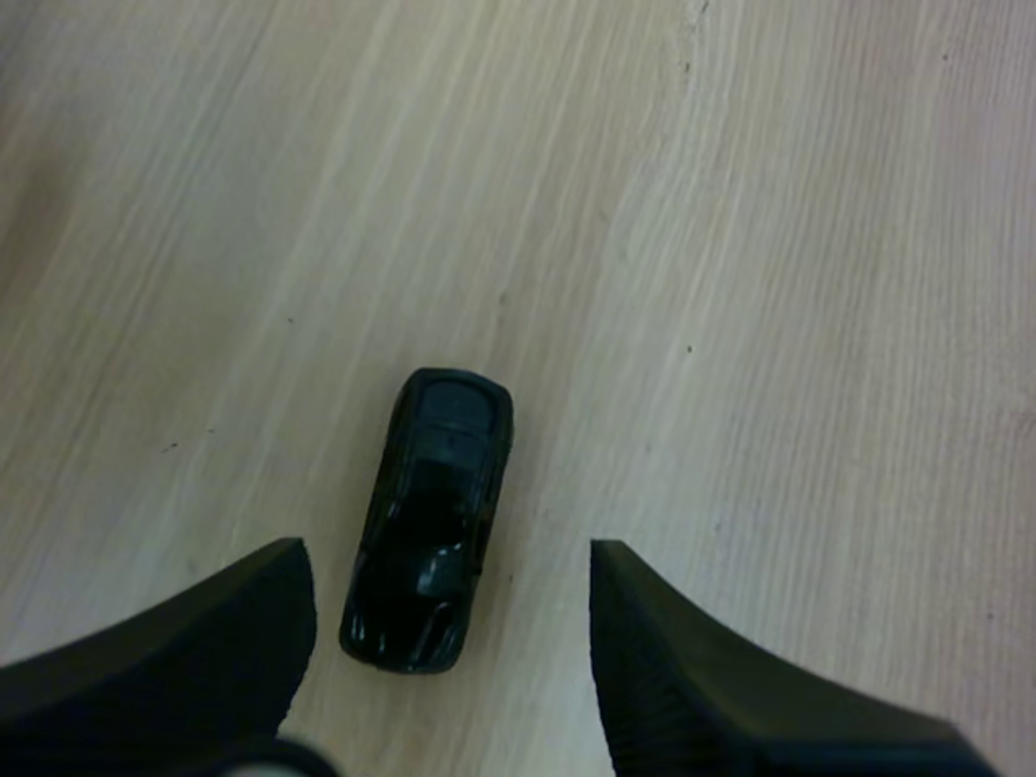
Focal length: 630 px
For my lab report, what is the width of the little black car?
That'd be about 0.026 m.
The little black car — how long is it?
It's 0.066 m long.
